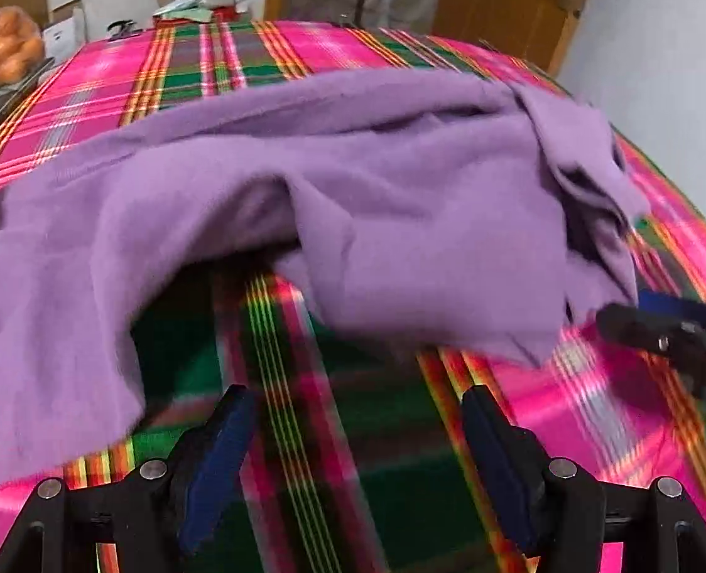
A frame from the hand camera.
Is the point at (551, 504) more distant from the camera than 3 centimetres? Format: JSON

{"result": true}

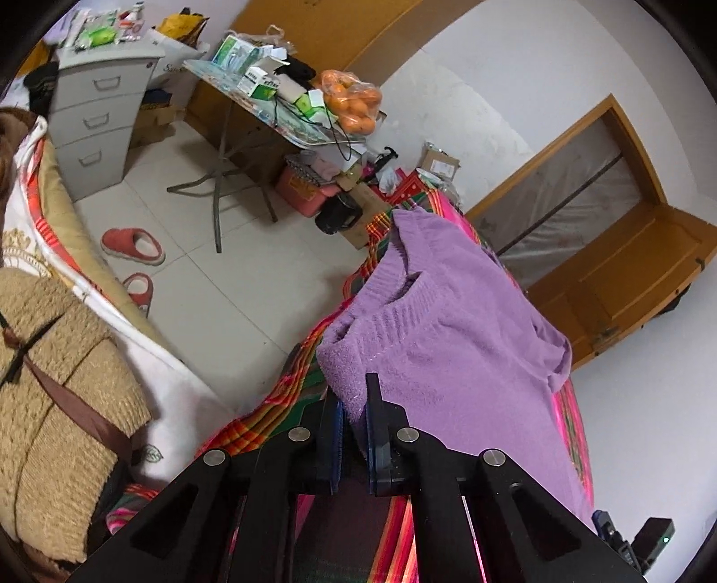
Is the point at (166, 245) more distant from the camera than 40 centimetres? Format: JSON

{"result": true}

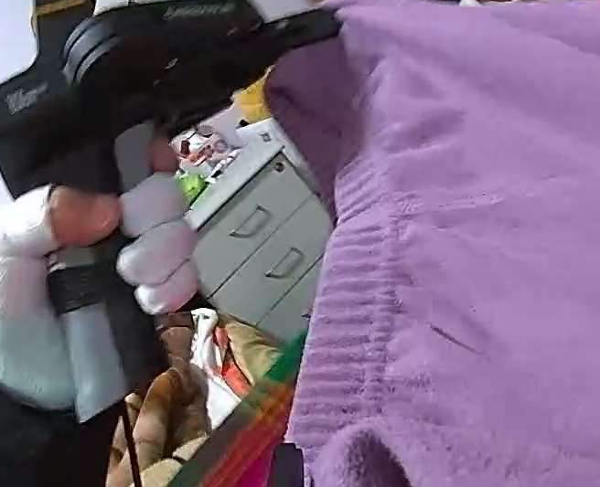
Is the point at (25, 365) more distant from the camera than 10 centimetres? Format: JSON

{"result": true}

